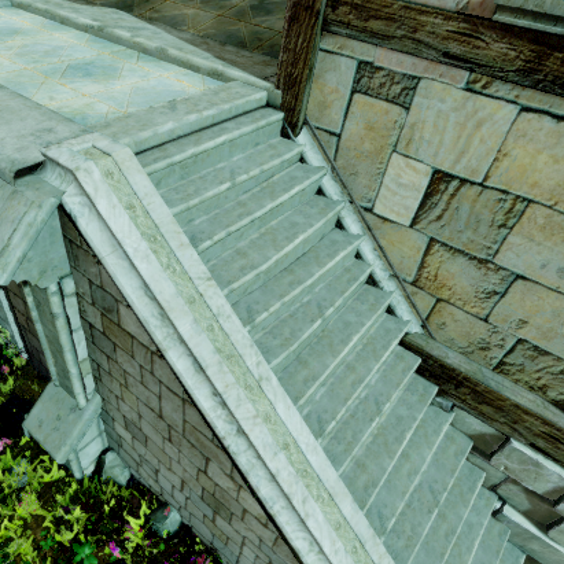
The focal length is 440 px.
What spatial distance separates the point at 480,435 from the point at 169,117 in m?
4.47

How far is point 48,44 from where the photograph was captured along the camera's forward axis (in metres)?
5.12

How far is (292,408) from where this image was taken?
3.37 m

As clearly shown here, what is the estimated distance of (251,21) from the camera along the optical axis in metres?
6.01

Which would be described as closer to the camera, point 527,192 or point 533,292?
point 527,192

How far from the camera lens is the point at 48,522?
429 cm

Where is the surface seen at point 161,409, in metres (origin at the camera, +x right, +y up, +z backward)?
(-1.01, -1.07, -3.46)

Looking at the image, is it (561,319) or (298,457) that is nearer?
(298,457)

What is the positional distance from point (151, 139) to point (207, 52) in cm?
220

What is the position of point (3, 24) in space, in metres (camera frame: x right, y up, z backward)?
(-3.63, 3.31, -5.55)

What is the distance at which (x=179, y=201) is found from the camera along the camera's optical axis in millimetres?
3522

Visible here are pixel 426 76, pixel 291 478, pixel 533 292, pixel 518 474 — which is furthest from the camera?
pixel 518 474

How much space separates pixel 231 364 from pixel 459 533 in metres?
3.29

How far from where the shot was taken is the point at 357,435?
3.96 metres

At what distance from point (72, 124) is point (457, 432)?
488 centimetres

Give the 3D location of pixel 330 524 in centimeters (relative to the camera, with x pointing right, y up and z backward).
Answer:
(35, -186, -327)

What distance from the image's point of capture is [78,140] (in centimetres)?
308

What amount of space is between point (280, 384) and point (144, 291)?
4.13 ft

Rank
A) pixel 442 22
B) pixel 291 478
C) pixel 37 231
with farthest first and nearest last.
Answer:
1. pixel 442 22
2. pixel 291 478
3. pixel 37 231

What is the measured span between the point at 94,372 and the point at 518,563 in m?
5.02

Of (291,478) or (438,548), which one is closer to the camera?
(291,478)

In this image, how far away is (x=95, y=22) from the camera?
18.5ft

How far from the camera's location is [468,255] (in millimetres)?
4349
